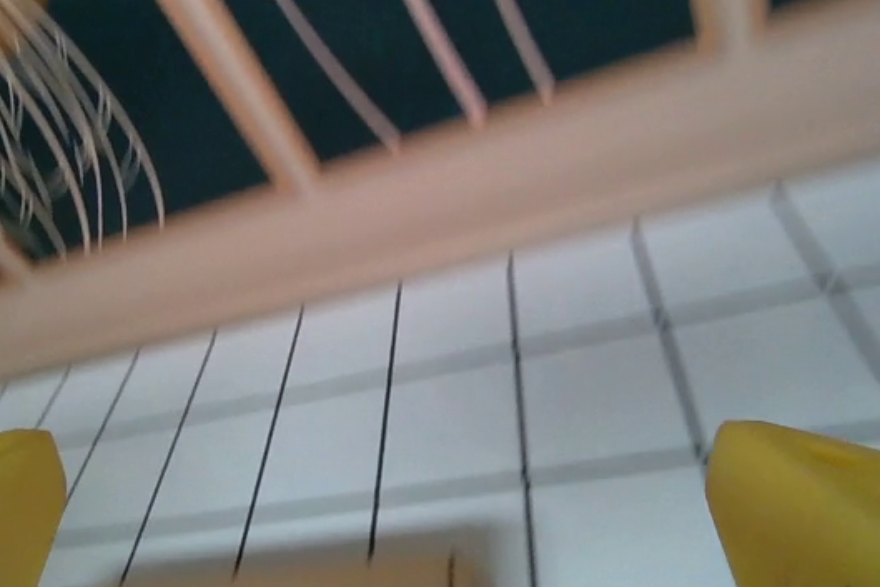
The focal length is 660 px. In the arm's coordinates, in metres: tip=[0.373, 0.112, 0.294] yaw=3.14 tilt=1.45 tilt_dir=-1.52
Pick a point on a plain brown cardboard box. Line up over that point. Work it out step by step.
Plain brown cardboard box: pixel (418, 582)
Where the gripper would land: below the image
Gap right in the image ≈ -0.088 m
Gap up in the image ≈ 0.109 m
Image right, in the arm's axes = (cos(yaw), sin(yaw)) = (cos(3.14), sin(3.14)) = (-1.000, 0.002)
Image up, in the arm's axes = (-sin(yaw), cos(yaw)) = (-0.002, -1.000)
Move = gap right · image right + gap up · image up = -0.088 · (-1.000, 0.002) + 0.109 · (-0.002, -1.000) = (0.088, -0.109) m
New position = tip + move = (0.373, 0.112) + (0.088, -0.109) = (0.461, 0.003) m
Distance to move = √(0.088² + (-0.109)²) = 0.140 m
Already lined up (within 0.02 m)? 0.140 ≥ 0.02, so no
